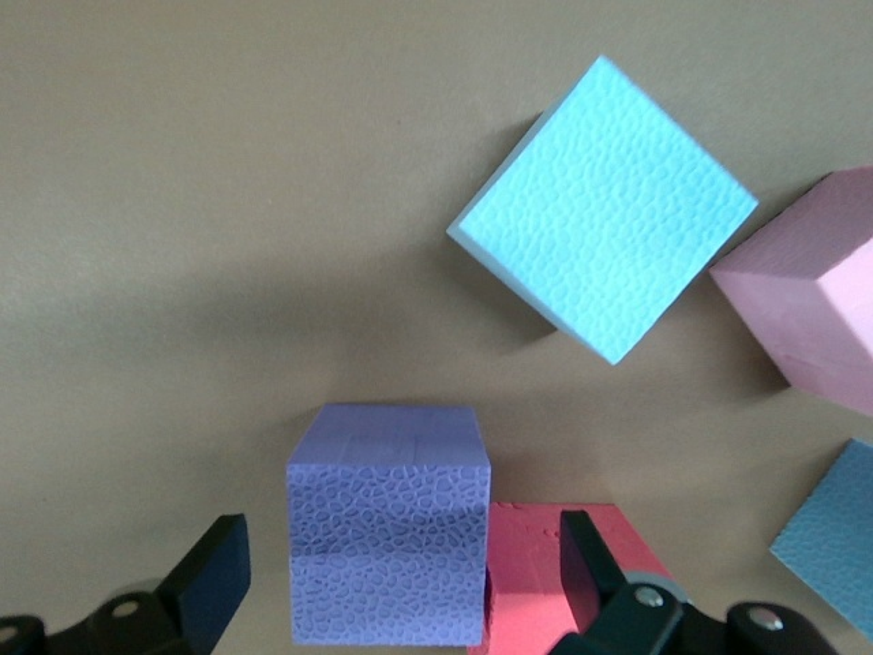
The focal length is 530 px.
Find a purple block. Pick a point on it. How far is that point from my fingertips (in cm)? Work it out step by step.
Where the fingertips would meet: at (405, 521), depth ≈ 16.4 cm
Purple block: at (389, 481), depth ≈ 15.3 cm
Forward = object depth − fingertip depth = 15.3 − 16.4 = -1.1 cm
Right of the fingertips ≈ -0.4 cm
Down from the fingertips ≈ -1.6 cm
Distance = √(forward² + right² + down²) = √((-1.1)² + (-0.4)² + (-1.6)²) = 2.0 cm
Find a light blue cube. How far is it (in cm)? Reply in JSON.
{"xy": [598, 219], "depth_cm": 14.1}
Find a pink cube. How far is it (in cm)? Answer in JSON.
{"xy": [798, 280], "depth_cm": 15.4}
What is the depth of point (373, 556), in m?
0.156
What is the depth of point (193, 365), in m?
0.205
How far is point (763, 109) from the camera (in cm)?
19.2
